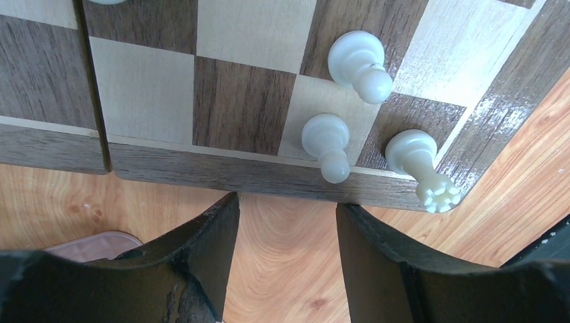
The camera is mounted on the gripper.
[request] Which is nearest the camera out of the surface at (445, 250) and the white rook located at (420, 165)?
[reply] The white rook located at (420, 165).
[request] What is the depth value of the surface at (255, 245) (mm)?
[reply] ~177 mm.
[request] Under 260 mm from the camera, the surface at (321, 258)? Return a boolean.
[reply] True
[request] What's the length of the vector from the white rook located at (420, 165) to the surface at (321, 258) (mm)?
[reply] ~113 mm.
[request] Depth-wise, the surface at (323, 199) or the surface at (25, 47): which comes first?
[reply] The surface at (25, 47).
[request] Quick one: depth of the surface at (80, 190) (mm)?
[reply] ~142 mm.
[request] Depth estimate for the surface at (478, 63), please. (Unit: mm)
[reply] ~93 mm.
